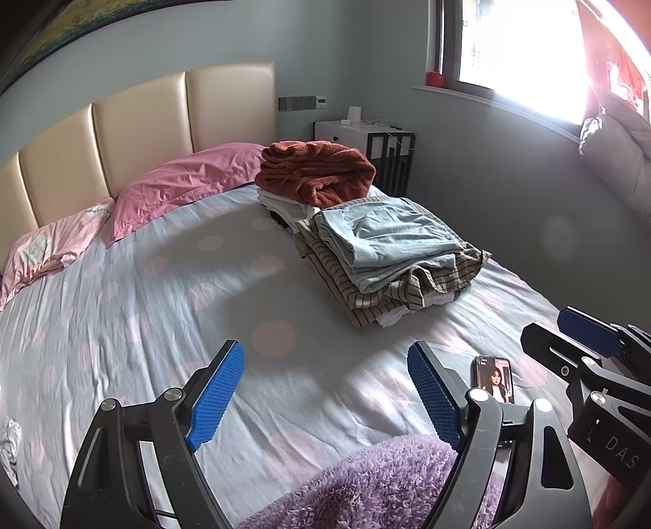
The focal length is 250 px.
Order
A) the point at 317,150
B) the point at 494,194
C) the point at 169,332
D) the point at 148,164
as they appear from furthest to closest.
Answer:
the point at 494,194
the point at 148,164
the point at 317,150
the point at 169,332

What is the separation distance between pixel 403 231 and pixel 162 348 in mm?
445

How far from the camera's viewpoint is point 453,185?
1.119 meters

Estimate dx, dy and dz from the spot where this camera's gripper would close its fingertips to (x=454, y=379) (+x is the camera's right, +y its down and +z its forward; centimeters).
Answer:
(5.0, 0.4, -4.7)

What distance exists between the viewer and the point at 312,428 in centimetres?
26.3

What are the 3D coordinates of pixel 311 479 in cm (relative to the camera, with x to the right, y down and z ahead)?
(-1.6, 22.4, 21.5)

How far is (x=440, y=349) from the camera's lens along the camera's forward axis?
0.347m

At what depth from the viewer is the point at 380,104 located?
1151 millimetres

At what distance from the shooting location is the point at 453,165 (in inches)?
41.76

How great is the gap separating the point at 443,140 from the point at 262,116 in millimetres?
882

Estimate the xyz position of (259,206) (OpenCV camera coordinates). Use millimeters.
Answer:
(-183, -199, 663)

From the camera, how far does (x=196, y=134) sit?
828mm

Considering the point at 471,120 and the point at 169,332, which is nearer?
the point at 169,332

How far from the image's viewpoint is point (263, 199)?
60.6 cm

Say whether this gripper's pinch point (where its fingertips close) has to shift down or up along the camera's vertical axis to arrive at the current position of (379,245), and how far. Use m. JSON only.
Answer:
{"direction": "up", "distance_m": 0.081}

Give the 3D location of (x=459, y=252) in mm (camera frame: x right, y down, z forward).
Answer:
(225, -44, 384)

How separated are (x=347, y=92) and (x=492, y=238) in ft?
3.767

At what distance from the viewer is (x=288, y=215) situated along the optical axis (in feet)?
1.746

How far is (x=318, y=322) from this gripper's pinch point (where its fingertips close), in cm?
25.8

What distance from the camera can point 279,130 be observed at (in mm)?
1107

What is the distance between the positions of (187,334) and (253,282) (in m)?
0.155

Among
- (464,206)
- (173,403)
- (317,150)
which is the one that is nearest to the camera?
(173,403)

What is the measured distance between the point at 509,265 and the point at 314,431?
51.04 inches

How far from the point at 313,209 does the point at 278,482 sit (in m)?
0.460

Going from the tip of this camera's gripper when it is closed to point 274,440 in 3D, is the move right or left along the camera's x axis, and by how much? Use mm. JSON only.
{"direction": "left", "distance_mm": 61}

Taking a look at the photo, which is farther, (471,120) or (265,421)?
(471,120)

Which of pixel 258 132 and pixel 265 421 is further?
pixel 258 132
